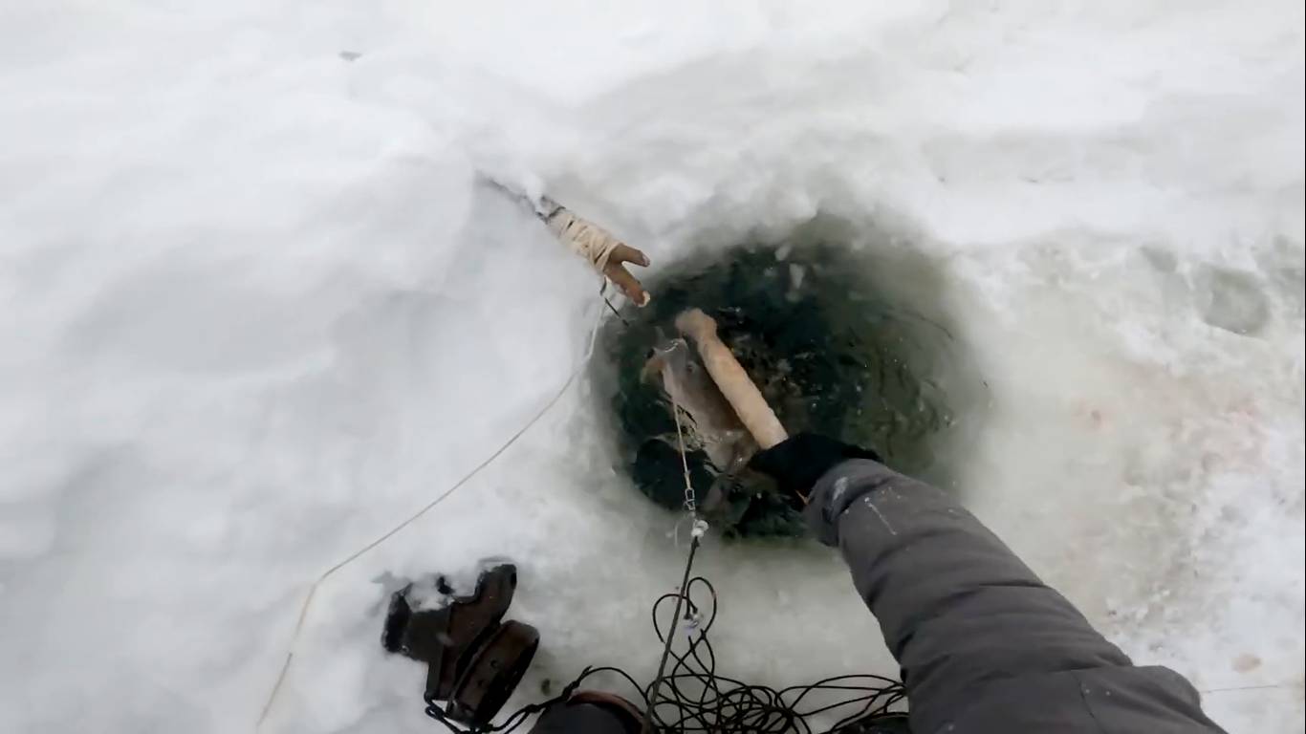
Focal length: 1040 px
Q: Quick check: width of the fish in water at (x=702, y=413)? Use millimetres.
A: 114 mm
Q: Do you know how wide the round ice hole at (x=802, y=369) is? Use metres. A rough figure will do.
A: 0.58 m
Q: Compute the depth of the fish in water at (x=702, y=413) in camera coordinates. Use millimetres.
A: 1581 mm
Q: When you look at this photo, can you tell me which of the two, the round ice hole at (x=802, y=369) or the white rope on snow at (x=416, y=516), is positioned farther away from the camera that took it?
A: The round ice hole
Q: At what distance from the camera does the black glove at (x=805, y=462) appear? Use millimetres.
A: 1346 mm
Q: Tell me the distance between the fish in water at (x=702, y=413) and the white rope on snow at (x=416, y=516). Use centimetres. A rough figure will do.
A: 45 cm
